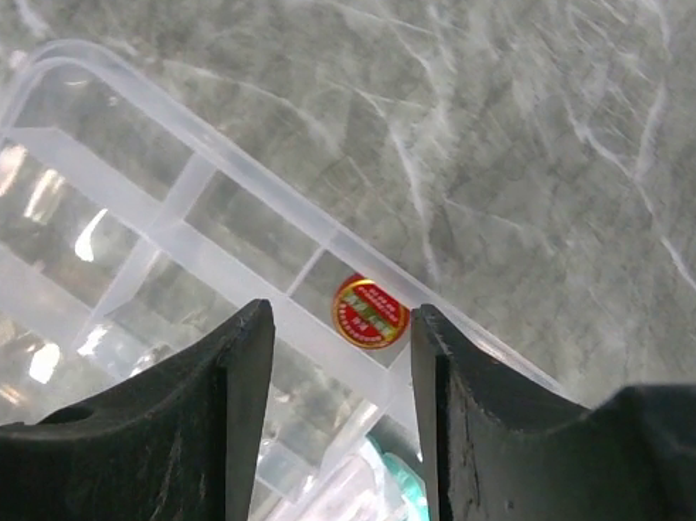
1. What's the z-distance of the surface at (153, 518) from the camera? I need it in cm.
Approximately 7.2 cm.
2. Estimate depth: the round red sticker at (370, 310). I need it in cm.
The camera is 18.5 cm from the round red sticker at (370, 310).
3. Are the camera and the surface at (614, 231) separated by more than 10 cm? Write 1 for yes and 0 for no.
1
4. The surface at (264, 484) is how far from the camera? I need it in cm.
Approximately 21.3 cm.
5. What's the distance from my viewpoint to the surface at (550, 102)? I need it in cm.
Close to 17.2 cm.
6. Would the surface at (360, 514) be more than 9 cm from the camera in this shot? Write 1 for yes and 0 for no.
1
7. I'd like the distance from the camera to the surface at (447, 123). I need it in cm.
It's about 17.7 cm away.
